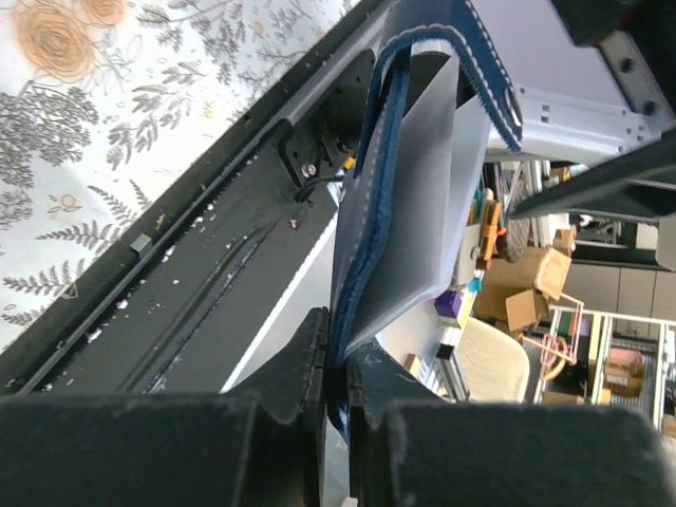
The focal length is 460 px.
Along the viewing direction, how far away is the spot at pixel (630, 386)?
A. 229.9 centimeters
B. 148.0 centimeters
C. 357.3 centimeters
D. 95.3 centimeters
C. 357.3 centimeters
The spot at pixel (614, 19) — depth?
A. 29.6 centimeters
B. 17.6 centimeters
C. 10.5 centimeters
B. 17.6 centimeters
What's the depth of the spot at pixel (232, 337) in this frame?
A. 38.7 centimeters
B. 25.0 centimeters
A. 38.7 centimeters
